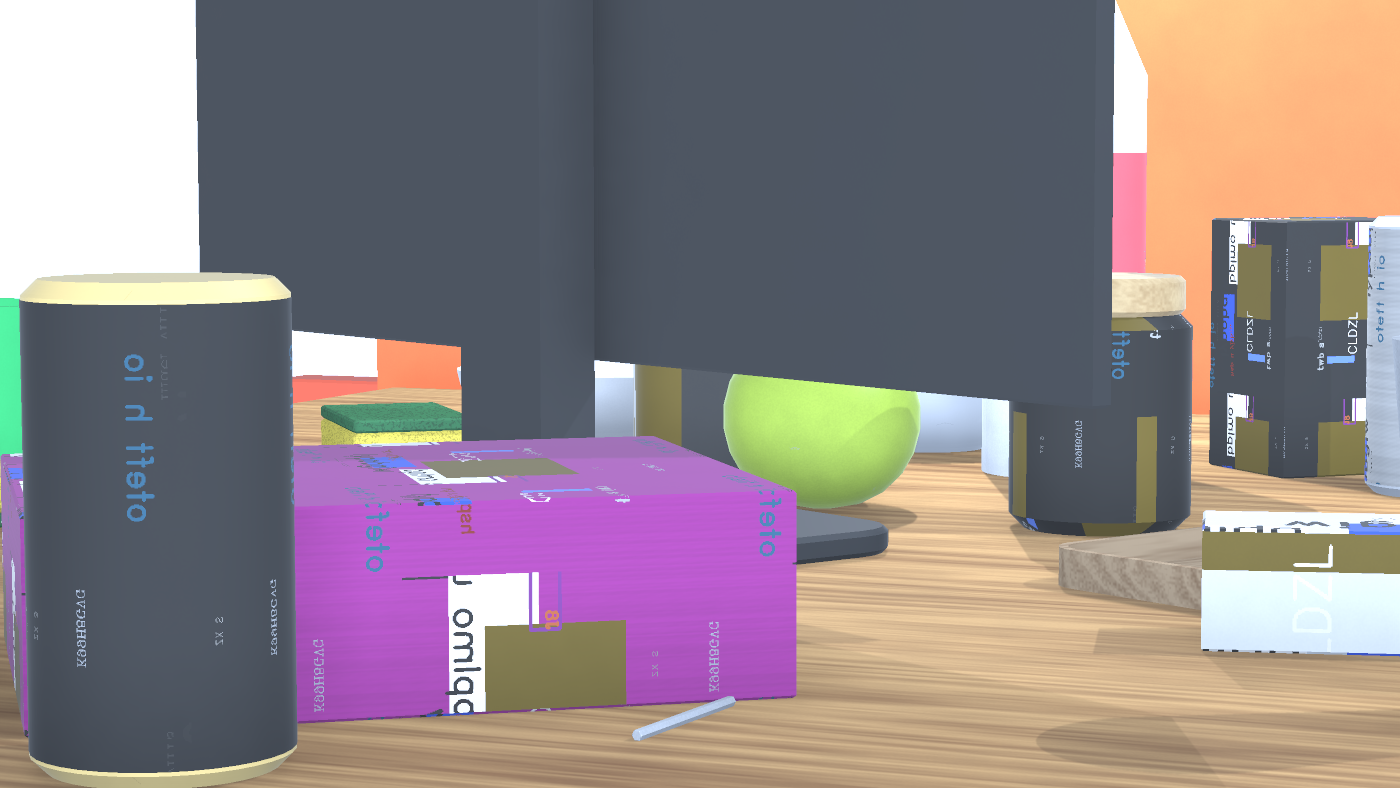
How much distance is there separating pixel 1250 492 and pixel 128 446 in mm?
723

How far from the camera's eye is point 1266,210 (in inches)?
65.87

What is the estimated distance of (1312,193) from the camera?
1663 mm

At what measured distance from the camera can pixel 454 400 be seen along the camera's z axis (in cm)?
179.8

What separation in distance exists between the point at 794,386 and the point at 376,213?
7.58 inches

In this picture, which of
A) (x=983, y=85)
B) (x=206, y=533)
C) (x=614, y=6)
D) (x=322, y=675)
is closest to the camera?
(x=206, y=533)

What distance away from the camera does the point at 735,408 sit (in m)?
1.25

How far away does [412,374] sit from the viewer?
1.89m

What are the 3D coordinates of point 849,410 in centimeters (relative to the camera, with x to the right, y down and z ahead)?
(6.2, 0.7, 122.4)

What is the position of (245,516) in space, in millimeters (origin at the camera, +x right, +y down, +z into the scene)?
(-110, 30, 716)

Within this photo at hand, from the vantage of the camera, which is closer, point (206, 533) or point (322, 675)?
point (206, 533)

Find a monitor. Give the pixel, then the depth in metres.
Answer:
[676,193], 1.088 metres

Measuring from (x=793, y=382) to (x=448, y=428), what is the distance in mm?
248

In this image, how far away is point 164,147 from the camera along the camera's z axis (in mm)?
4969

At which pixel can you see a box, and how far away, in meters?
[1289,345], 1.366 meters

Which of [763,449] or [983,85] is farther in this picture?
[763,449]

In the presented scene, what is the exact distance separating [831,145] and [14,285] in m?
4.27

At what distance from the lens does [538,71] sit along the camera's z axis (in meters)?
1.11

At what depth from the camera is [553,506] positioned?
2.653 feet
